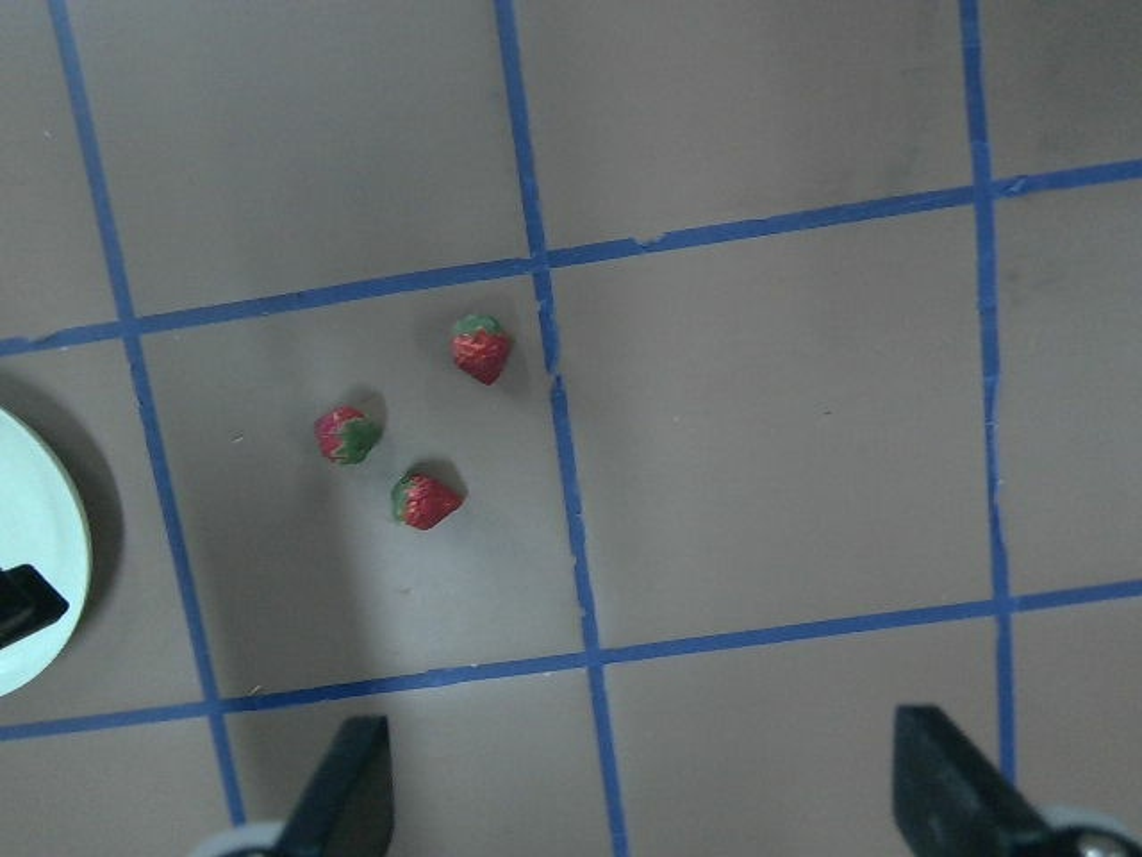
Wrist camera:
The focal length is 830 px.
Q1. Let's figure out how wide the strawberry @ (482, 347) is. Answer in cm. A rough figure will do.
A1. 3 cm

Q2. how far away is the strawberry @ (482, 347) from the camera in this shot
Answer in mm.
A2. 442 mm

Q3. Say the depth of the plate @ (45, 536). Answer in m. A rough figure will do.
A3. 0.49 m

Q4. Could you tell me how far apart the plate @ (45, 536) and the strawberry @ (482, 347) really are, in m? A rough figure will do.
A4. 0.29 m

